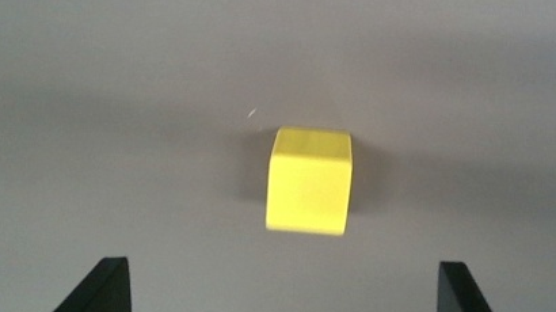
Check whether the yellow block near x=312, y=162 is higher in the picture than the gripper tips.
yes

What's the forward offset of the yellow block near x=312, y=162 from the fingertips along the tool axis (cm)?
14.8 centimetres

